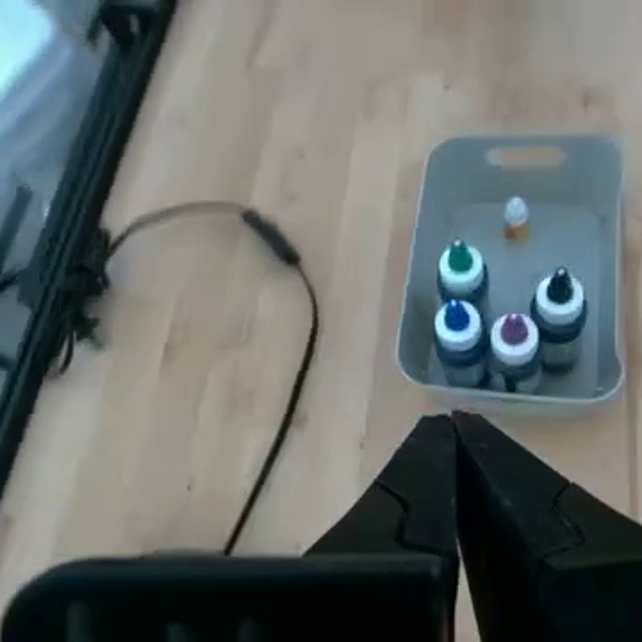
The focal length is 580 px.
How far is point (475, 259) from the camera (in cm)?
36.1
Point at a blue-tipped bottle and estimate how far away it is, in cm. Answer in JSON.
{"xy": [460, 332], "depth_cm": 33.9}
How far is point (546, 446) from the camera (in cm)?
40.2
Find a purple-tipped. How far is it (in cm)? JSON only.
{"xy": [516, 332], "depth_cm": 32.9}
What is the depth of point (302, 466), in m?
0.430
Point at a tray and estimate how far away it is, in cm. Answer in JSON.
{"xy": [559, 170], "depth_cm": 42.8}
